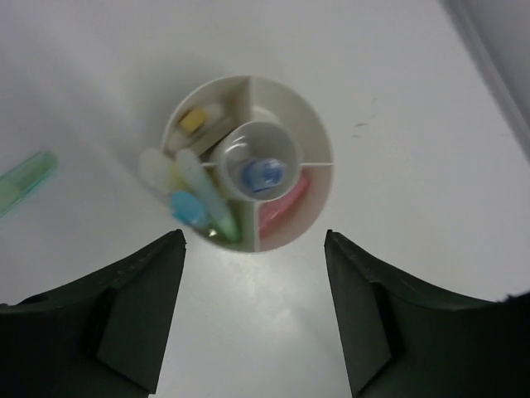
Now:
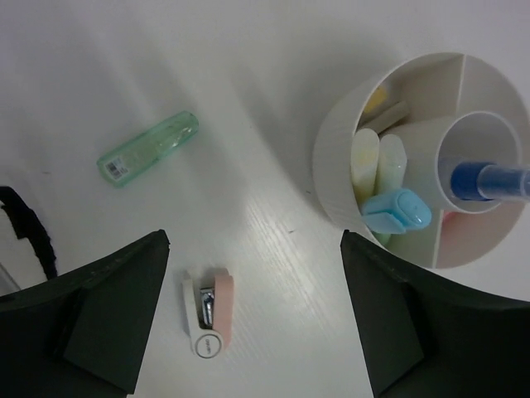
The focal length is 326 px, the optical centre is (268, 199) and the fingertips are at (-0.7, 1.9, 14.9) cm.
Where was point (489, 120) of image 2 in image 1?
[267, 127]
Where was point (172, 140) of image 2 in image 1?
[30, 180]
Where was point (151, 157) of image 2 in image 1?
[9, 198]
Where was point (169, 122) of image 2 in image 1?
[25, 164]
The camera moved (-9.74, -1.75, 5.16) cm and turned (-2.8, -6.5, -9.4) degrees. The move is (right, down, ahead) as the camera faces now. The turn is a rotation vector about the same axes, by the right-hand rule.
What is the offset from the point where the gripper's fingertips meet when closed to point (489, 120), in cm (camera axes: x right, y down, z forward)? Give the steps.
Match in image 1: (267, 127)
Lens distortion: small
Corrected for the turn = (267, 127) rotated by (2.8, 6.5, 9.4) degrees = (318, 113)
Shift in x = 318 - 489 = -171 px
Pixels from centre = 318 - 268 = 50 px
Depth = (focal length * move right - pixels from centre * move ahead) / shift = (326 * (-9.74) - 50 * 5.16) / (-171) = (-3175.24 - 258) / (-171) = -3433.24 / (-171) = 20.1 cm
Right of the camera: about 13.9 cm
Down from the camera: about -4.9 cm
From the fingertips = (right, down, depth) - fingertips = (13.9, -4.9, 20.1) - (-0.7, 1.9, 14.9) = (14.6, -6.8, 5.2) cm
Would the fingertips close on that exact spot? no
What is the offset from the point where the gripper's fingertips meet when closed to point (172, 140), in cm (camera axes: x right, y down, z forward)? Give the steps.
Match in image 1: (30, 180)
Lens distortion: small
Corrected for the turn = (30, 180) rotated by (2.8, 6.5, 9.4) degrees = (88, 133)
Shift in x = 88 - 172 = -84 px
Pixels from centre = 88 - 268 = -180 px
Depth = (focal length * move right - pixels from centre * move ahead) / shift = (326 * (-9.74) - (-180) * 5.16) / (-84) = (-3175.24 - (-928.8)) / (-84) = -2246.44 / (-84) = 26.7 cm
Right of the camera = (x - centre x) * depth / focal length = (172 - 268) * 26.7 / 326 = -7.9 cm
Down from the camera = (y - centre y) * depth / focal length = (140 - 199) * 26.7 / 326 = -4.8 cm
From the fingertips = (right, down, depth) - fingertips = (-7.9, -4.8, 26.7) - (-0.7, 1.9, 14.9) = (-7.2, -6.7, 11.8) cm
Would the fingertips close on that exact spot? no
